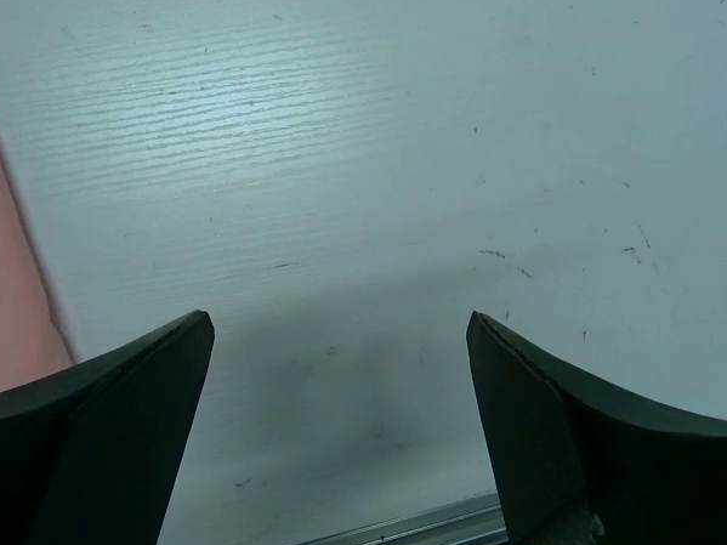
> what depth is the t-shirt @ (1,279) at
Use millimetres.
approximately 218 millimetres
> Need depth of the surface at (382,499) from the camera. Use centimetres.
approximately 26.8 centimetres
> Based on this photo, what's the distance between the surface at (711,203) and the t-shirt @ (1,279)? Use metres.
approximately 0.384 metres
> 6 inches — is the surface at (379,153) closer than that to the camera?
no
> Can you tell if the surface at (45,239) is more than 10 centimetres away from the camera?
yes
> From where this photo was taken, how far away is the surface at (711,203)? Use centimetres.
approximately 28.1 centimetres
